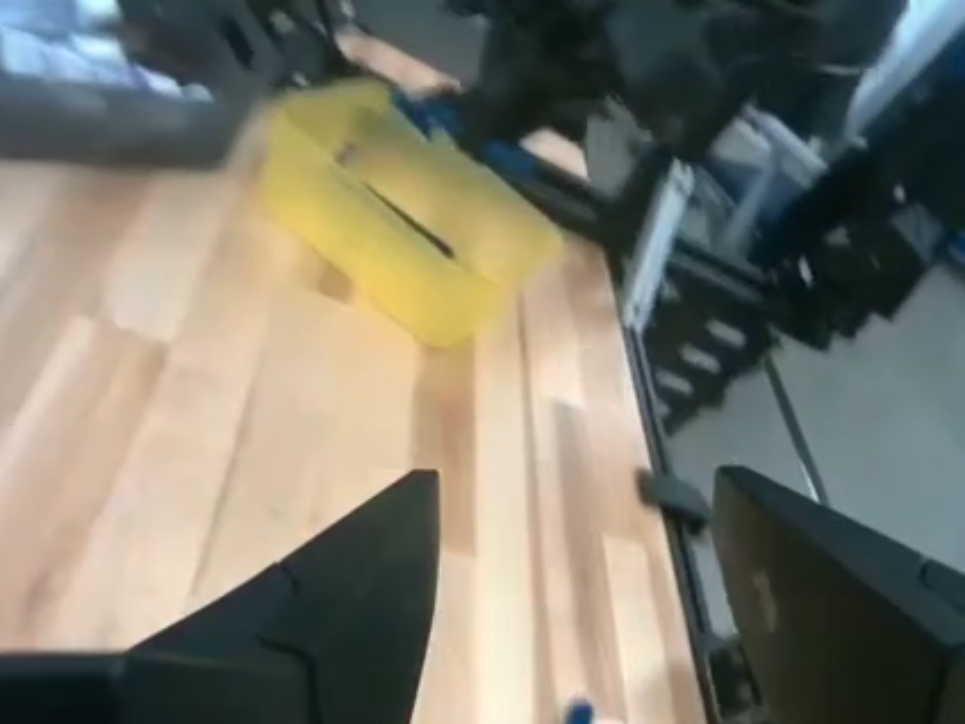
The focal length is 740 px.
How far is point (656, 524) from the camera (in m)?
0.48
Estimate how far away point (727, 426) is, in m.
2.21
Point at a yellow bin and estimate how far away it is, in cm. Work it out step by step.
Location: (419, 281)
Edges: (276, 105), (508, 300)
Apparent span = sqrt((508 - 276)^2 + (300 - 105)^2) = 303 px
True span ≈ 18.8 cm
Distance = focal length * true span / apparent span = 740 * 18.8 / 303 = 45.9 cm
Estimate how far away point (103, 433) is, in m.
0.33
